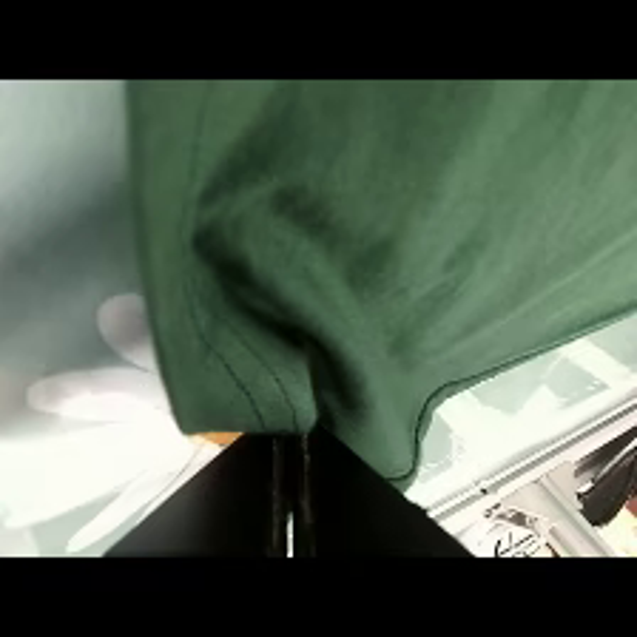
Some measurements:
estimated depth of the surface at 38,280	10 centimeters
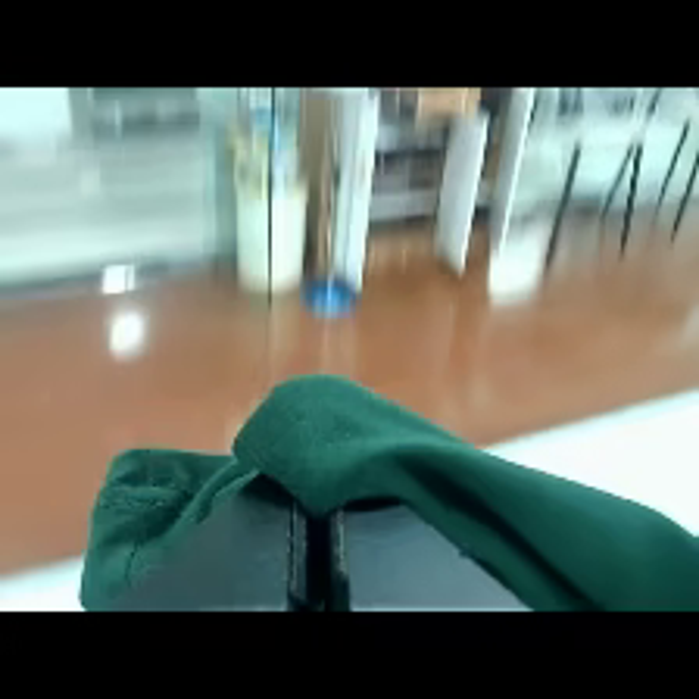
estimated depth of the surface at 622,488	103 centimeters
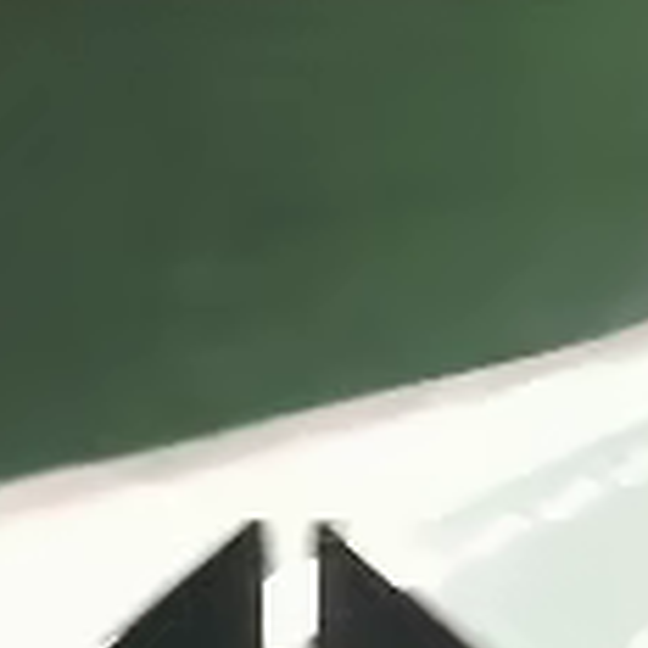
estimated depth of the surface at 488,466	38 centimeters
